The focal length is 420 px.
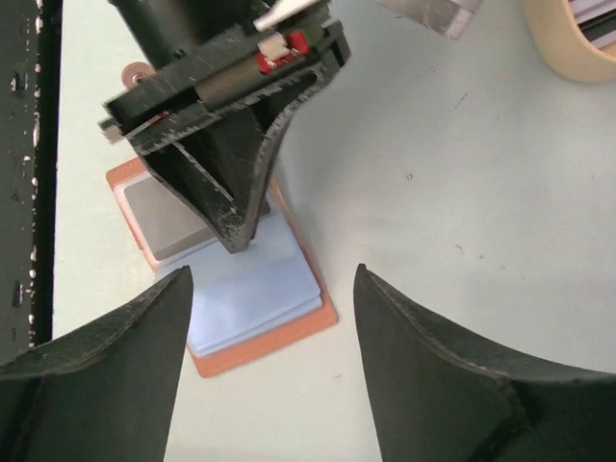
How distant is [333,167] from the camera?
0.281m

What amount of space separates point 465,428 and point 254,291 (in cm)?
22.4

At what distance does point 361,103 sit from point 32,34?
237mm

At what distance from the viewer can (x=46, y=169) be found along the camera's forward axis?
0.931 feet

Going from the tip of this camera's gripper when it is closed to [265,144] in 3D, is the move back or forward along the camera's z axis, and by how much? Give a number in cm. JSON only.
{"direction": "forward", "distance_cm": 3.1}

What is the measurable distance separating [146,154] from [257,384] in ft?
0.586

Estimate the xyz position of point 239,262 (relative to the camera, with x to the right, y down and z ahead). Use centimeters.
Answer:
(-4.7, 2.1, 27.7)

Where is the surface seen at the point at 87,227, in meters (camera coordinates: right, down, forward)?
(-0.158, -0.002, 0.285)

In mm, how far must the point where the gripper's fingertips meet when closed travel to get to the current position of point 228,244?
93

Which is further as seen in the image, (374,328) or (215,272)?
(215,272)

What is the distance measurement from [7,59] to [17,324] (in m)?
0.192

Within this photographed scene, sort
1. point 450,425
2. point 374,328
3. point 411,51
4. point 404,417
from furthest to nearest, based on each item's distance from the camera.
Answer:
point 411,51 > point 374,328 > point 404,417 > point 450,425

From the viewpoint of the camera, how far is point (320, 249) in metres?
0.284

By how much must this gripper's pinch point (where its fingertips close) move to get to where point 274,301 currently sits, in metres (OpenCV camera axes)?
(-0.010, 0.031, 0.131)

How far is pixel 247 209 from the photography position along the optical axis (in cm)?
21.5

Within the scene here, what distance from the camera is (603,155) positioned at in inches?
10.98

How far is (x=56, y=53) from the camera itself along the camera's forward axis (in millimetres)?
280

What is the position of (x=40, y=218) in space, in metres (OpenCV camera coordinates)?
(-0.194, -0.009, 0.285)

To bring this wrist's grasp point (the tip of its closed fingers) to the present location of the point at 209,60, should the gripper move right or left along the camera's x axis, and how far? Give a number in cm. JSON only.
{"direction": "left", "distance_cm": 2.3}

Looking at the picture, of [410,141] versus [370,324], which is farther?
[410,141]

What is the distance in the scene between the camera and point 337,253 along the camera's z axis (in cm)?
28.4

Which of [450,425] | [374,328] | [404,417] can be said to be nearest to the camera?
[450,425]

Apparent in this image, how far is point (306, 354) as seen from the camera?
0.288 meters

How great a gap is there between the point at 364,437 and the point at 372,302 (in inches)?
8.33

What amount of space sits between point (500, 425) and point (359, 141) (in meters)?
0.241

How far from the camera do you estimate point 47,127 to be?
0.925 feet

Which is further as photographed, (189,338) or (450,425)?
(189,338)
